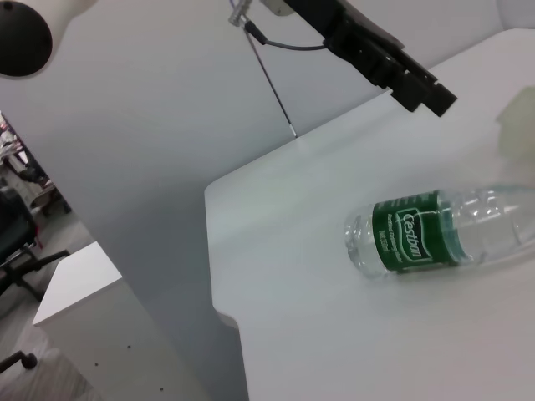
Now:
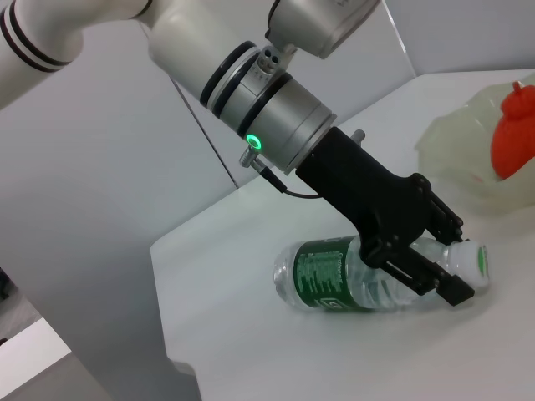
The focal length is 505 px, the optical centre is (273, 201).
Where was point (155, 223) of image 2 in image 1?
[210, 165]
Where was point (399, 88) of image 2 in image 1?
[483, 42]
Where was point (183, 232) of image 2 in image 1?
[237, 177]
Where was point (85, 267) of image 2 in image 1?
[140, 202]
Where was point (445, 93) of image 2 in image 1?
[534, 53]
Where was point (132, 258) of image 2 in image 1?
[185, 197]
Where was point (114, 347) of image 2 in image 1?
[163, 279]
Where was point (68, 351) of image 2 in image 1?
[119, 276]
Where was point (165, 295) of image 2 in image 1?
[215, 241]
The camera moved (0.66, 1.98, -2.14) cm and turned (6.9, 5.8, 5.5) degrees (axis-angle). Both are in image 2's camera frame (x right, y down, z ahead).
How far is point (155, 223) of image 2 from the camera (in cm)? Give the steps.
Match in image 1: (210, 165)
Lens distortion: small
Corrected for the turn = (210, 165) rotated by (-6.9, -5.8, -5.5) degrees = (157, 235)
Shift in y = 235 − 223 = 12 px
Pixels from centre = 235 − 201 = 34 px
Depth = (focal length × move down − pixels from centre × move ahead) ÷ shift = (505 × 1.98 − 34 × (-2.14)) ÷ 12 = (999.9 − (-72.76)) ÷ 12 = 1072.66 ÷ 12 = 89.4 cm
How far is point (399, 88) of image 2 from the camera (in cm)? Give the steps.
Match in image 1: (483, 42)
Lens distortion: small
Corrected for the turn = (483, 42) rotated by (-6.9, -5.8, -5.5) degrees = (408, 95)
Shift in x = 408 − 399 = 9 px, too small to triangulate
Depth by eye ≈ 97.4 cm
